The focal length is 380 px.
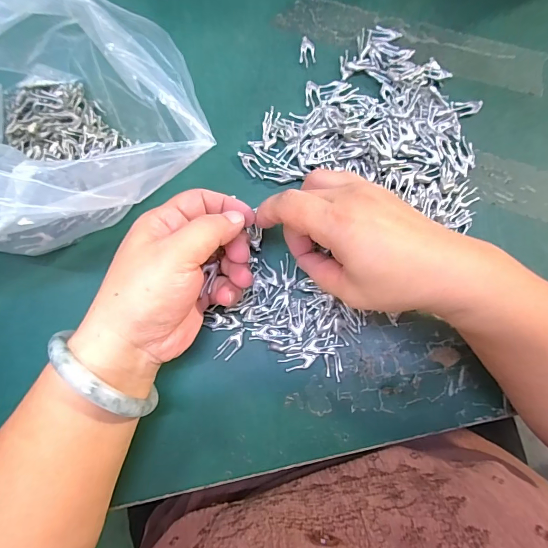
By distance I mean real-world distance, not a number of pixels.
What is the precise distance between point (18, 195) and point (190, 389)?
6.22 inches

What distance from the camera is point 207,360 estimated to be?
27.1 centimetres

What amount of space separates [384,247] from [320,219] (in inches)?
1.48

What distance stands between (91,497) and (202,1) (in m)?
0.385

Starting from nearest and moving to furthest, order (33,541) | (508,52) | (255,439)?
1. (33,541)
2. (255,439)
3. (508,52)

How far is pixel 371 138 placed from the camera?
0.295 metres

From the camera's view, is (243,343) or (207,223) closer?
(207,223)

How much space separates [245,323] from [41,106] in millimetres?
235

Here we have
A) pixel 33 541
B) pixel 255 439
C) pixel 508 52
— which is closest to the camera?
pixel 33 541

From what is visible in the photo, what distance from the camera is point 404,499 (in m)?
0.196

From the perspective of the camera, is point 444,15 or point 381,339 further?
point 444,15

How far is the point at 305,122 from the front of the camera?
1.010 feet

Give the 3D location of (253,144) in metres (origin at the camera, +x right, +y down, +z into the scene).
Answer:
(-0.016, -0.103, 0.306)

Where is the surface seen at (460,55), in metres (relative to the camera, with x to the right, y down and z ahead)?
(0.158, -0.186, 0.327)

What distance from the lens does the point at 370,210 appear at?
21.0cm

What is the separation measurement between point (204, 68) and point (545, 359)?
32.3 centimetres

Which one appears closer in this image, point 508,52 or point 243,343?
point 243,343

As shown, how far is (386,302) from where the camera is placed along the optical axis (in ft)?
0.722

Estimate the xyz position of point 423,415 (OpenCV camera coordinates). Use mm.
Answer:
(104, 98, 267)

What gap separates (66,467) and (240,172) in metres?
0.223

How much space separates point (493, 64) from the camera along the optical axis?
327 mm

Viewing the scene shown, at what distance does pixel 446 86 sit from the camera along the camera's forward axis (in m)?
0.319

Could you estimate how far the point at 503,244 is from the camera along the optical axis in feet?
0.962
